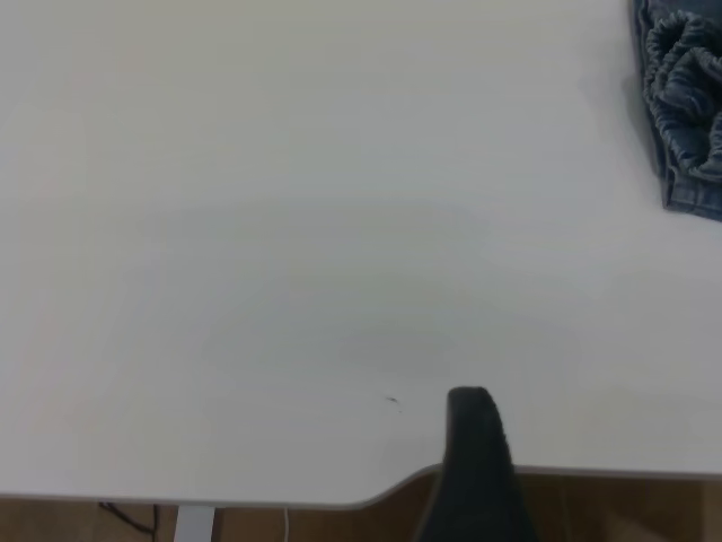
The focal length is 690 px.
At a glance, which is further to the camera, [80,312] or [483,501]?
[80,312]

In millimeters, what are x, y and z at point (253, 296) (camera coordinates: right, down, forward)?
(-68, 10, 410)

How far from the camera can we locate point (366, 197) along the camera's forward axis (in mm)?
438

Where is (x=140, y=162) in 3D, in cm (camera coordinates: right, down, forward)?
(-14.9, -7.7, 45.7)

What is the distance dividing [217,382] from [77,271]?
116mm

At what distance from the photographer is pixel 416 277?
1.354 ft

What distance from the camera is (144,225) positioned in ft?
1.426

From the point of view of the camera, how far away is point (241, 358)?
39.2 centimetres

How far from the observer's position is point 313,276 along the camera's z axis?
41.4cm

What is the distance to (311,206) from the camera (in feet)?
1.430

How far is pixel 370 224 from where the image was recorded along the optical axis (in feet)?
1.405

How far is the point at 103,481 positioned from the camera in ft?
1.194

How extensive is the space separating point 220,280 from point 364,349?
98mm

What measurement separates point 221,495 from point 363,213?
184 mm

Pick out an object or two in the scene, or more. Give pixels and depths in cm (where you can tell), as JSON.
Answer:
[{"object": "table", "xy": [283, 226], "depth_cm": 43.0}, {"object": "pants", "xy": [683, 102]}]

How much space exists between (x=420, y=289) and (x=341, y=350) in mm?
60

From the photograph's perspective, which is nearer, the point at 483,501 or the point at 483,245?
the point at 483,501
